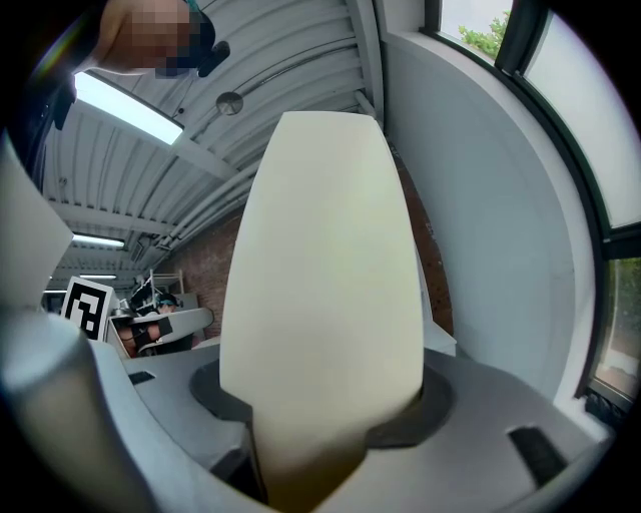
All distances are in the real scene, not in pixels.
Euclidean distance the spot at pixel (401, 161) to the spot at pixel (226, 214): 246 cm
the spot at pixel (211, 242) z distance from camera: 212 cm
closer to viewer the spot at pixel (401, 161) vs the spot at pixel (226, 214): the spot at pixel (401, 161)
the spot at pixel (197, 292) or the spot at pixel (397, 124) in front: the spot at pixel (397, 124)
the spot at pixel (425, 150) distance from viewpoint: 95 cm
